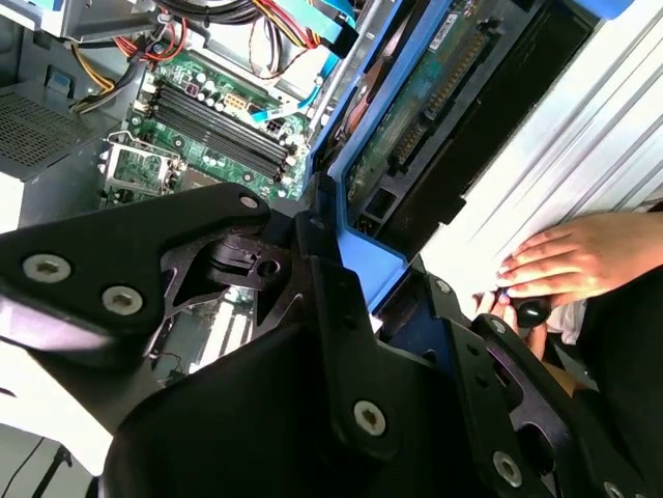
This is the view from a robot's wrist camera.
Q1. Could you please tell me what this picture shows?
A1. A black robotic gripper is positioned over the inside of an opened computer, while a person's hands hold a dark object off to the right.

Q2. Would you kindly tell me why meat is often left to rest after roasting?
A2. Resting lets the juices settle back through the meat, so it stays moist when sliced.

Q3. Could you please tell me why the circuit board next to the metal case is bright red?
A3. The circuit board is actually green, not red.

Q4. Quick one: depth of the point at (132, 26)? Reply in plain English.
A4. About 29.9 cm.

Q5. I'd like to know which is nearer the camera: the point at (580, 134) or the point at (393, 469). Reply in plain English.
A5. Should be the point at (393, 469).

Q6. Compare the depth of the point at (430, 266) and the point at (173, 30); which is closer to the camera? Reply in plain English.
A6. Closer: the point at (173, 30)

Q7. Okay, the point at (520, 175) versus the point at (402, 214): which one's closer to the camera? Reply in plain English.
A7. Pretty sure it's the point at (402, 214).

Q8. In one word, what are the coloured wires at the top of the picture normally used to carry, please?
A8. Electricity

